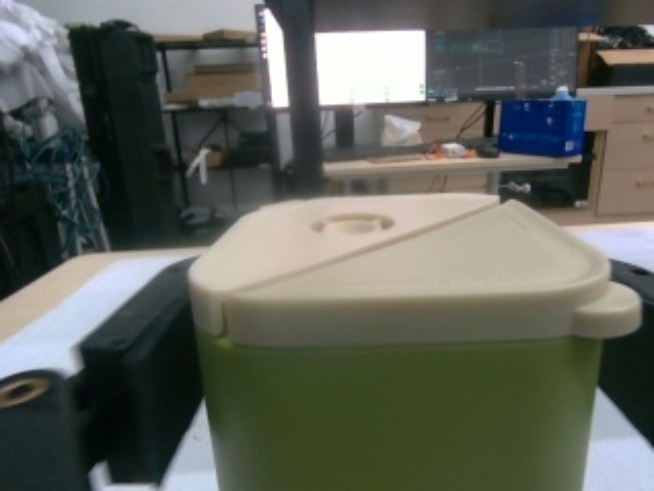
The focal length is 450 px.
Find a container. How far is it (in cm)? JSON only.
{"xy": [539, 122], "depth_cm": 133.5}
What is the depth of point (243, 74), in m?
2.792
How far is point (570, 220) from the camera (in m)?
2.696
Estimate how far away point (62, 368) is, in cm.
27.8
